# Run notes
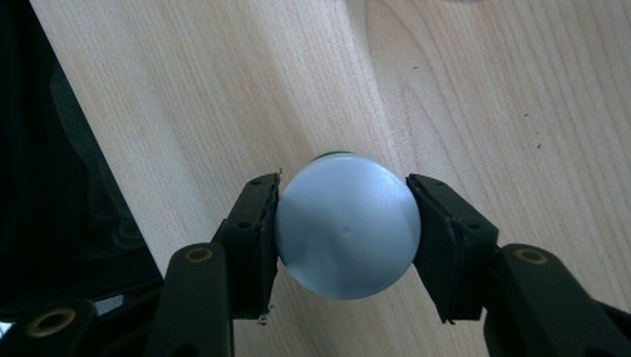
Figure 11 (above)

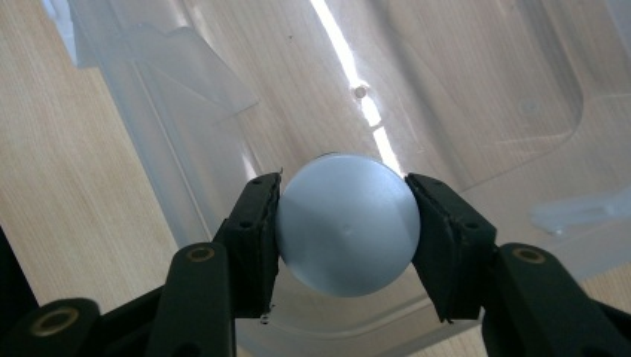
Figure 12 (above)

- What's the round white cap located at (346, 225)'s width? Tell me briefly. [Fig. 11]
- About 3.7 cm.
